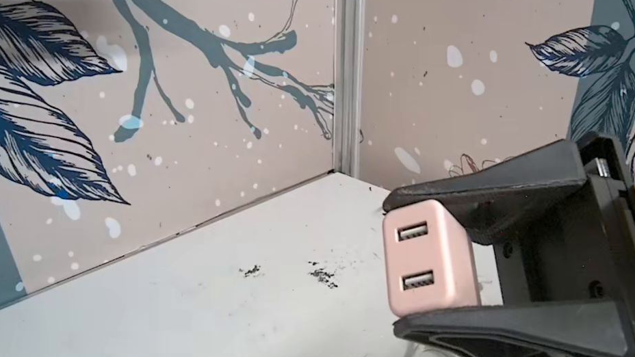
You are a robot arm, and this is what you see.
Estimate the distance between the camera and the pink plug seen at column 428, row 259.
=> 167mm.
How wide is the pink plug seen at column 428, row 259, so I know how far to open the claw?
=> 34mm.
